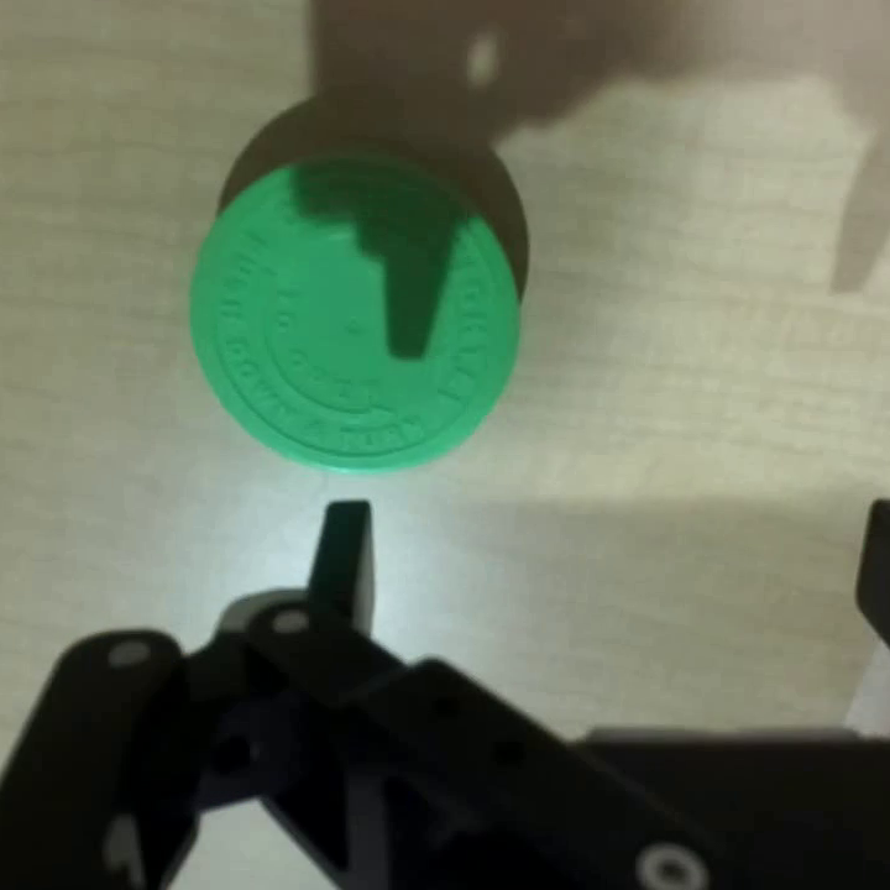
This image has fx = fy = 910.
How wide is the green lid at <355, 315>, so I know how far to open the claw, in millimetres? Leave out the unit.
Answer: 70
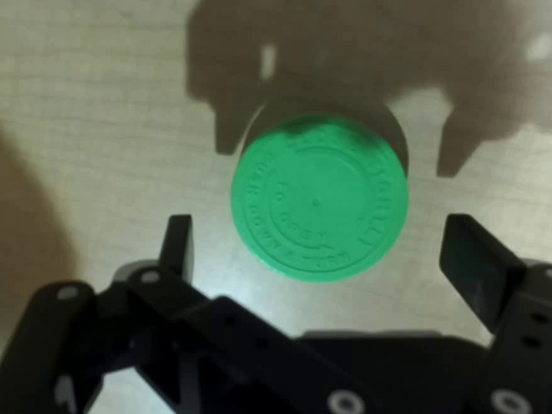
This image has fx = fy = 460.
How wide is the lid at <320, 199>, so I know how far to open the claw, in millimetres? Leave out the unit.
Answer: 70
